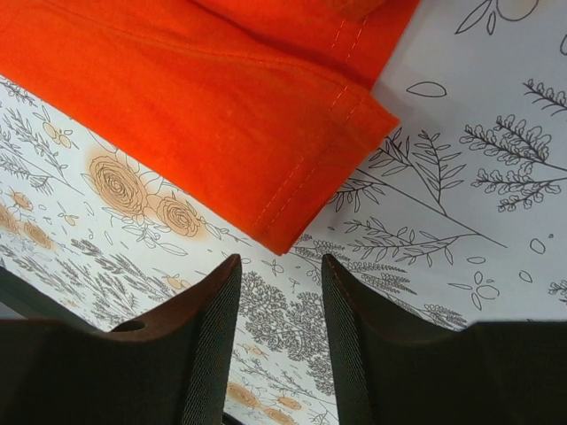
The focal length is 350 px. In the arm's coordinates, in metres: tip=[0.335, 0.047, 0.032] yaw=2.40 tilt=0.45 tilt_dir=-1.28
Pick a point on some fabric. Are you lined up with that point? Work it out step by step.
Fabric: at (241, 99)
Spot straight below the gripper: (286, 250)
Offset right in the picture ≈ -0.021 m
Offset up in the picture ≈ 0.062 m
Picture right, in the arm's axes = (cos(yaw), sin(yaw)) = (cos(2.40), sin(2.40)) = (-0.737, 0.675)
Picture up, in the arm's axes = (-sin(yaw), cos(yaw)) = (-0.675, -0.737)
Move = offset right × picture right + offset up × picture up = -0.021 × (-0.737, 0.675) + 0.062 × (-0.675, -0.737) = (-0.026, -0.060) m
Goal = tip + move = (0.335, 0.047) + (-0.026, -0.060) = (0.309, -0.013) m
Distance to move = √((-0.026)² + (-0.060)²) = 0.065 m
Lined up (within 0.02 m)? 0.065 ≥ 0.02, so no
